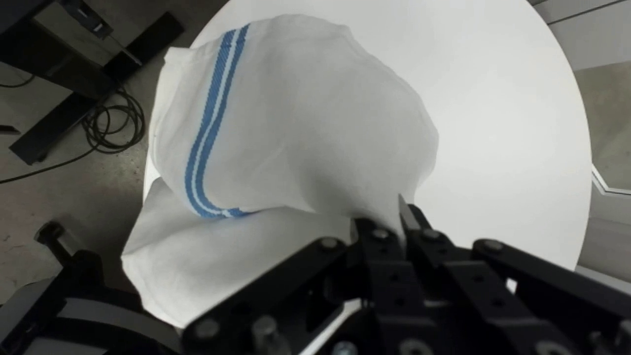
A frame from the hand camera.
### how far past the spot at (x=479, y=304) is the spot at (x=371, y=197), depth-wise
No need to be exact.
6 cm

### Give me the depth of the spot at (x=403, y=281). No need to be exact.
10 cm

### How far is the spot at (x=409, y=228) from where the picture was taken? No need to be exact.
14 cm

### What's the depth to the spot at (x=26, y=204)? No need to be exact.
116 cm

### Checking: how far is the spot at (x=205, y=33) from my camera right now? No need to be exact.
54 cm

